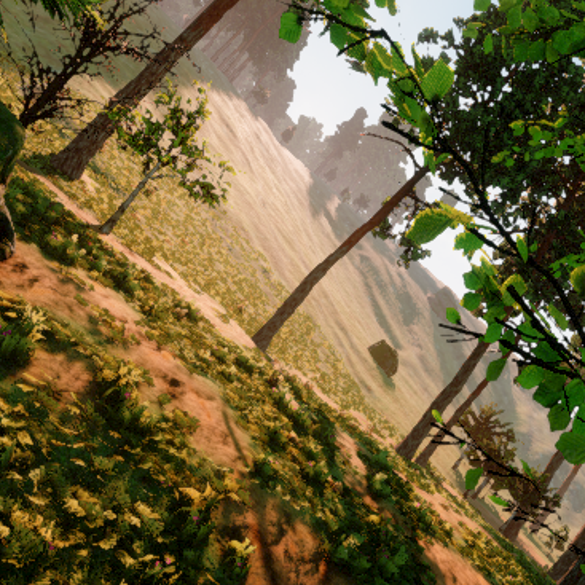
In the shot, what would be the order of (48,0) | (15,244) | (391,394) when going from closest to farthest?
(48,0)
(15,244)
(391,394)

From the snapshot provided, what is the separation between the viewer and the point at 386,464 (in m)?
15.5

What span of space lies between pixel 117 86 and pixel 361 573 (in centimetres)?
4480

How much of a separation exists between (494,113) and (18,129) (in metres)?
19.4

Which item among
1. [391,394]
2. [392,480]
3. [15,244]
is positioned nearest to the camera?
[15,244]

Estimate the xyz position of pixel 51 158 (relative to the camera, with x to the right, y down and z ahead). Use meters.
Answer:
(-8.87, -4.86, 21.72)

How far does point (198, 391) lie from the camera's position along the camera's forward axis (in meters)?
9.77

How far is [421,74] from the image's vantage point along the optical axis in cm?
386

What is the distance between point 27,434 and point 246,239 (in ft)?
112

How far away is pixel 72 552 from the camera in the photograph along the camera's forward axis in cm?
529

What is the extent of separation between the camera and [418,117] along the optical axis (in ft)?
10.2

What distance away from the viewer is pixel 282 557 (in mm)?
7438

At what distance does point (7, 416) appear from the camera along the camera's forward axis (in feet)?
20.1

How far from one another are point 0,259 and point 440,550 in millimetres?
10339

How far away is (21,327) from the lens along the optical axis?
720cm

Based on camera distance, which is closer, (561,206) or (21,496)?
(21,496)

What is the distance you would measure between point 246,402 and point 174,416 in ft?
9.12

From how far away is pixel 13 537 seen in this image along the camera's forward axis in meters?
4.95

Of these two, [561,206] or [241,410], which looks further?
[561,206]

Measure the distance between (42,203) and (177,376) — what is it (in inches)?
221

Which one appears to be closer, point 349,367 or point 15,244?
point 15,244

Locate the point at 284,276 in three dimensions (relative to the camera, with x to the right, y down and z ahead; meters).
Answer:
(-0.36, -1.07, 42.87)

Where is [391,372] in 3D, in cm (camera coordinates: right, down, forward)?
(1078, 869, 5314)
